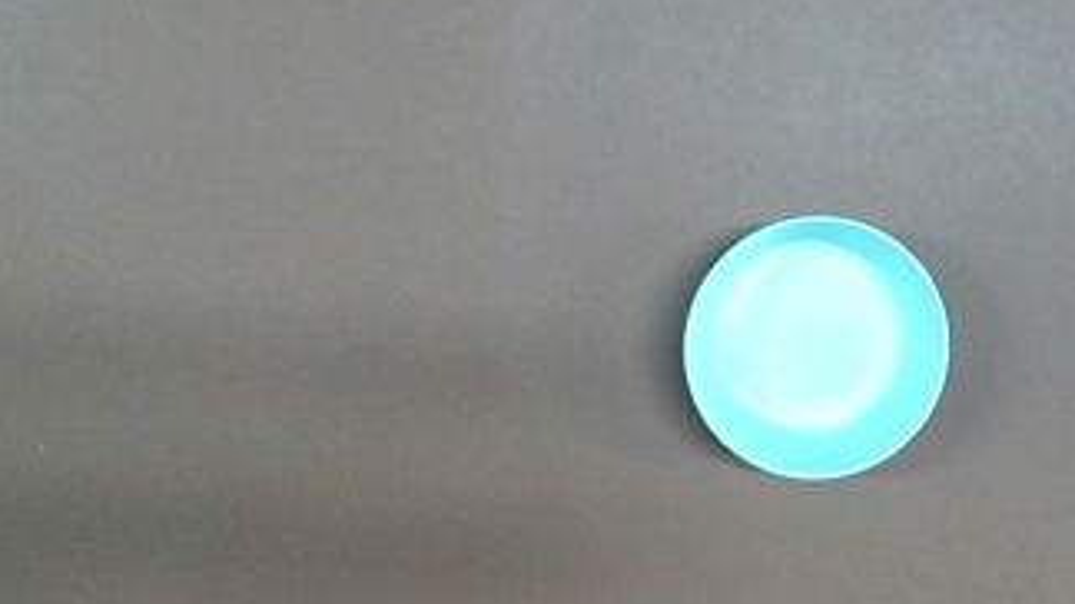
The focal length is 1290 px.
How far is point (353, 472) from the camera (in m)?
0.630
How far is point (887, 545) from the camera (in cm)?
63.9
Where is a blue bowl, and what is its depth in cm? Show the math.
Location: (817, 356)
Opposite edges: (685, 348), (947, 348)
Span in pixels = 947 - 685 = 262 px
Real span ≈ 12.1 cm
Distance = focal length × real span / span in pixels = 1290 × 12.1 / 262 = 59.6 cm
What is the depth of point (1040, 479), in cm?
63.3
